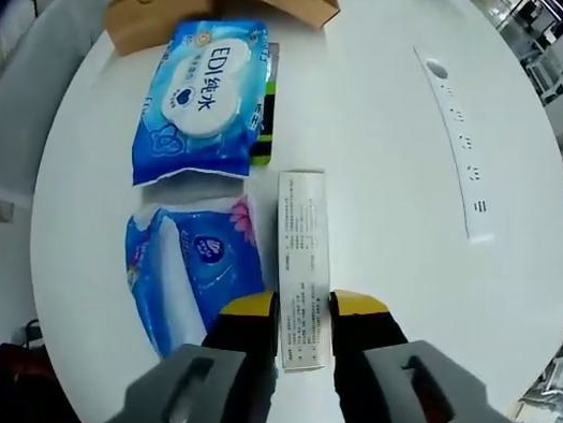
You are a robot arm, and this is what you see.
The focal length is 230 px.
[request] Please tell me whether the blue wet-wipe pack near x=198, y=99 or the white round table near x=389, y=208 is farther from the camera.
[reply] the white round table
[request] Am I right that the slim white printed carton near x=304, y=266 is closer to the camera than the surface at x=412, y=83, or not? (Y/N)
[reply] Y
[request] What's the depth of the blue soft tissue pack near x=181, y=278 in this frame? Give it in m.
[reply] approximately 0.117 meters
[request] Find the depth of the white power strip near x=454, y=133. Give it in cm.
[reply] approximately 20.8 centimeters
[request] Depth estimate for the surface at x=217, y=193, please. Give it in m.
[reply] approximately 0.184 meters
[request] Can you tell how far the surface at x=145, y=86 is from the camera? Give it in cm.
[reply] approximately 20.1 centimeters
